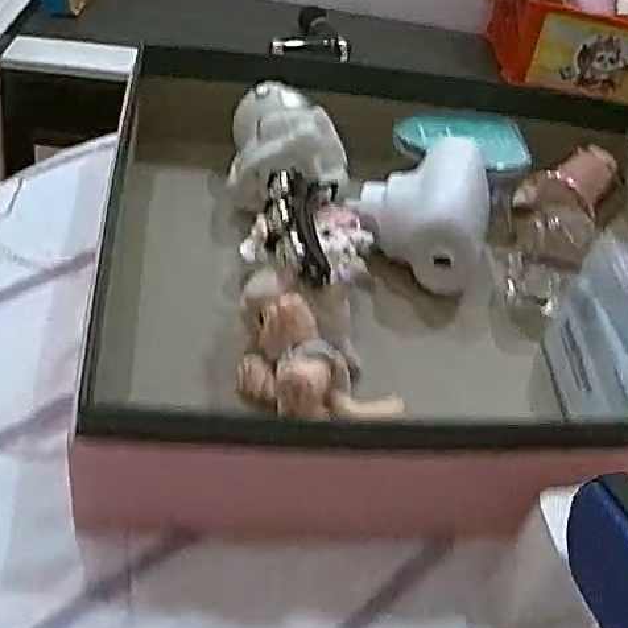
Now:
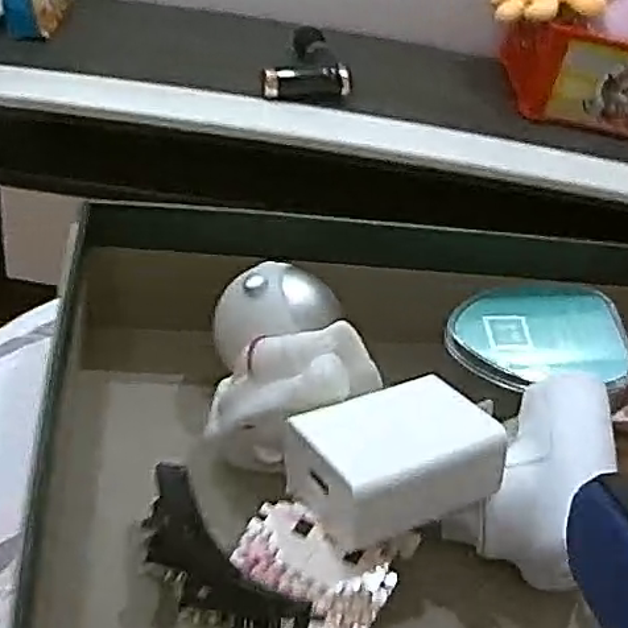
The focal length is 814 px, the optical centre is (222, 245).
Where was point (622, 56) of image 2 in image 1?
[595, 27]
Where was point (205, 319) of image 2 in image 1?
[225, 128]
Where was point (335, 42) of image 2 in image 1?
[336, 19]
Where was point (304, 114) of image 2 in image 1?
hidden
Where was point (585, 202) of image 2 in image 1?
hidden
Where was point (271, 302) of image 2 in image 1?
[272, 102]
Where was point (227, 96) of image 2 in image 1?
hidden
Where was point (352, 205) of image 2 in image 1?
hidden
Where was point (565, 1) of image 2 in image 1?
out of view
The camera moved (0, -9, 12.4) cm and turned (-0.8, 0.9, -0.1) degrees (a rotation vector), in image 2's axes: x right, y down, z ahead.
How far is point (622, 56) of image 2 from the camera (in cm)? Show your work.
Match in image 1: (595, 27)
Lens distortion: too large to triangulate
Depth ~ 107.5 cm
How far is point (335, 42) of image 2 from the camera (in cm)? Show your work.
Match in image 1: (336, 19)
Lens distortion: too large to triangulate
Depth ~ 126.8 cm
